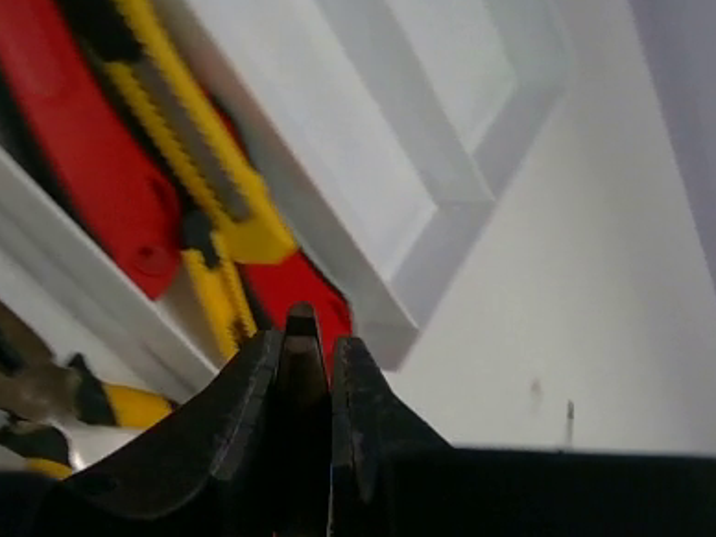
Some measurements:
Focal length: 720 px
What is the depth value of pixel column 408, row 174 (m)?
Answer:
0.355 m
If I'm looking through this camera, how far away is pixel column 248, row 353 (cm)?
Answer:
12.9 cm
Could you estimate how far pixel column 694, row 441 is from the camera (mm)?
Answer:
687 mm
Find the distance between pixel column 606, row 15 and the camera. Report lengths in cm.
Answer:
50.1 cm
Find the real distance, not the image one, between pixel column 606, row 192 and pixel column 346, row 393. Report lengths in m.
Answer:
0.450 m
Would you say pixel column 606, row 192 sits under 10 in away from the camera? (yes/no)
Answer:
no
